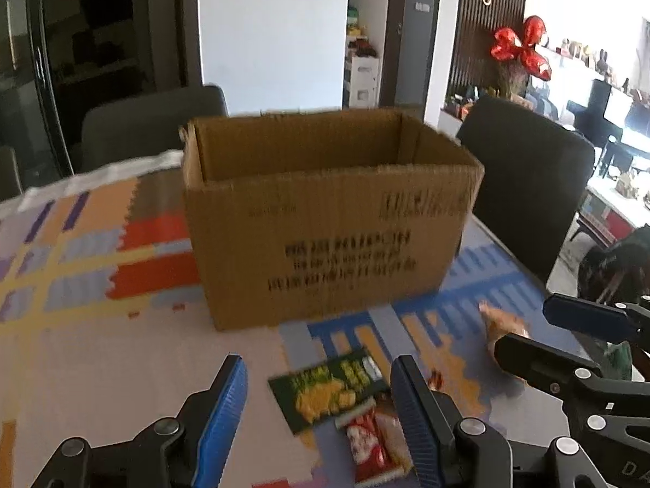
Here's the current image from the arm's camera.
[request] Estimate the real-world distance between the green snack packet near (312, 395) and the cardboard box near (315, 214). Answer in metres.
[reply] 0.135 metres
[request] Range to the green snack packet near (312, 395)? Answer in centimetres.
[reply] 24.8 centimetres
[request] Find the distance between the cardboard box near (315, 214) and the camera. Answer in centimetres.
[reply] 23.0 centimetres
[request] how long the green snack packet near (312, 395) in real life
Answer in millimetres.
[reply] 84 millimetres
